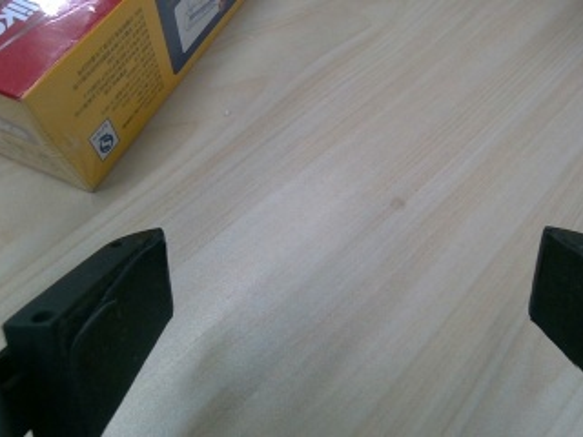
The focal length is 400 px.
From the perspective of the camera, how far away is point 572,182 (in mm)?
176

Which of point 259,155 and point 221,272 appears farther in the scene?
point 259,155

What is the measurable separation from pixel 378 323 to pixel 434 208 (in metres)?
0.056

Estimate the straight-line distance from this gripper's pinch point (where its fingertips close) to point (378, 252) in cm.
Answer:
4.6

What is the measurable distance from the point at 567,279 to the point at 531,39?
0.647 feet

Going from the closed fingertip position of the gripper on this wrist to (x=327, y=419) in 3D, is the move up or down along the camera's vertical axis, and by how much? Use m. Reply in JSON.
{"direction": "down", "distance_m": 0.058}

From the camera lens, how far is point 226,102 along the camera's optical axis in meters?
0.182

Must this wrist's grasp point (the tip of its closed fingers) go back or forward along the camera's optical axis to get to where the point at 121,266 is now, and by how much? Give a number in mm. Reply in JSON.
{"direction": "back", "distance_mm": 36}

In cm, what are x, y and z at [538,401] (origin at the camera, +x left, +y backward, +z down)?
(-8.7, -13.4, 6.5)

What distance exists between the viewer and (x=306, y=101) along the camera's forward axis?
0.610 feet

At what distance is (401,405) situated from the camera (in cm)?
13.1

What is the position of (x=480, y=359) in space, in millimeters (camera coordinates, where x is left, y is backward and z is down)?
(-68, -139, 51)

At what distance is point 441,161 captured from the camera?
176mm

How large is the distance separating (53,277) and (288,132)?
10.7cm

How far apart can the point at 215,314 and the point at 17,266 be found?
7.2cm

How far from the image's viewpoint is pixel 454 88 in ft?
0.645

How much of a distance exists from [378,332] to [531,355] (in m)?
0.058

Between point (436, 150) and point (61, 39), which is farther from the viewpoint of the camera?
point (436, 150)

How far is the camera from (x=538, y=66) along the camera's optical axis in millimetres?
208

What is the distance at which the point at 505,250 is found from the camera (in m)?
0.159

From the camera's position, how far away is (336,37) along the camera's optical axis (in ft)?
0.677

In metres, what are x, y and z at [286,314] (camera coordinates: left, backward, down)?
(0.001, -0.142, 0.034)

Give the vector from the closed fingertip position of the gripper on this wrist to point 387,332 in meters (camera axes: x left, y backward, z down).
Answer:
(-0.019, -0.029, 0.034)

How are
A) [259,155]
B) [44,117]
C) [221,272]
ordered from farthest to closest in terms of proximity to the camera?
[259,155]
[221,272]
[44,117]

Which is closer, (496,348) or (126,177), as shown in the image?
(496,348)

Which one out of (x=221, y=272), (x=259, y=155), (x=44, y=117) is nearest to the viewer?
(x=44, y=117)

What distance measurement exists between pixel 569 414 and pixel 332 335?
0.287 feet
